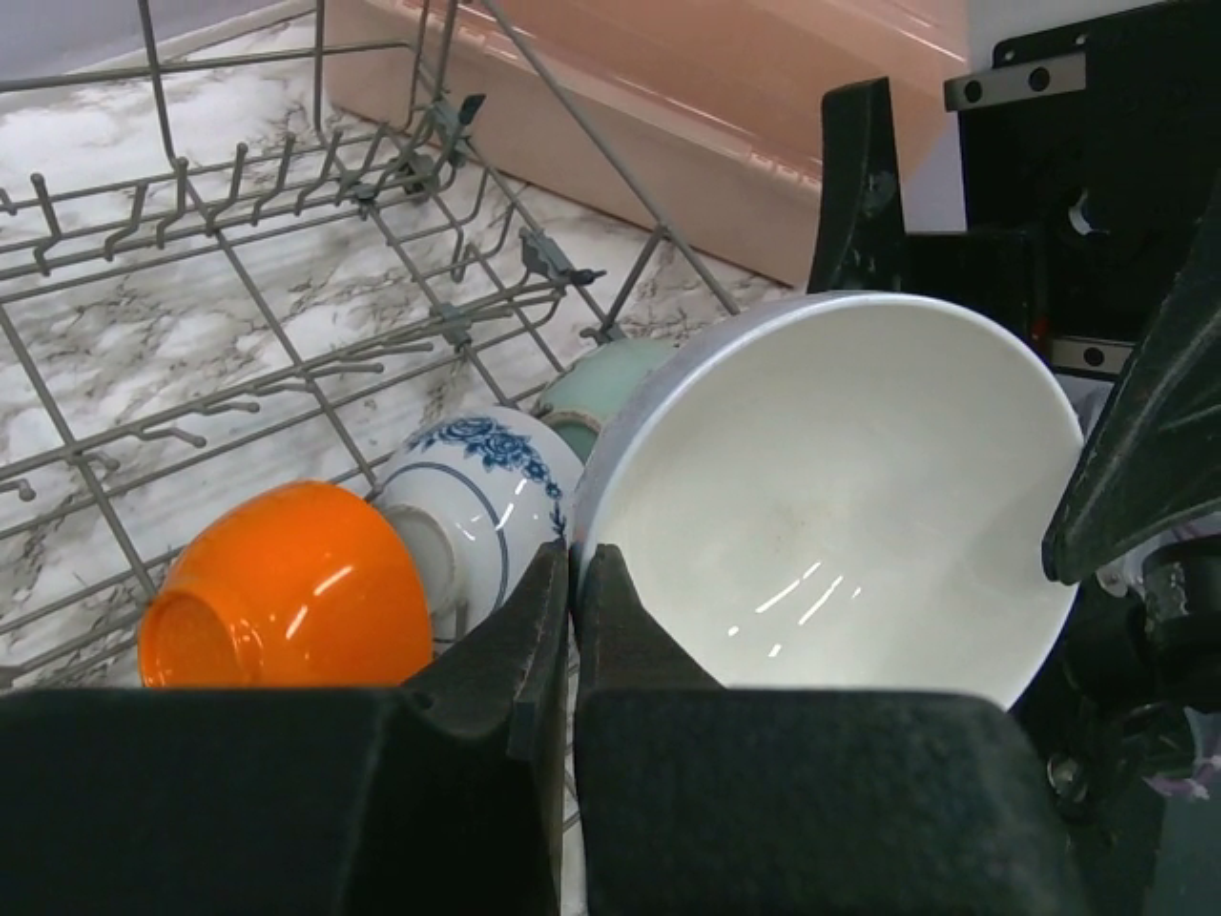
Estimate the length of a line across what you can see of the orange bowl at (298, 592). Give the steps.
Physical size ≈ 8.7 cm
Edge pixels: (165, 583), (420, 583)
Apparent size = 420 - 165 = 255 px
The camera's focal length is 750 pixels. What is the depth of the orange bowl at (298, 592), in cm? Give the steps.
Depth = focal length * physical size / apparent size = 750 * 8.7 / 255 = 25.6 cm
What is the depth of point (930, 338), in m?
0.15
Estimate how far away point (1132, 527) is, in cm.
16.0
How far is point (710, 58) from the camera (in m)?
0.47
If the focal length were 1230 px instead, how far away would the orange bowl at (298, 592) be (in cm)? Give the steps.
Depth = focal length * physical size / apparent size = 1230 * 8.7 / 255 = 42.0 cm
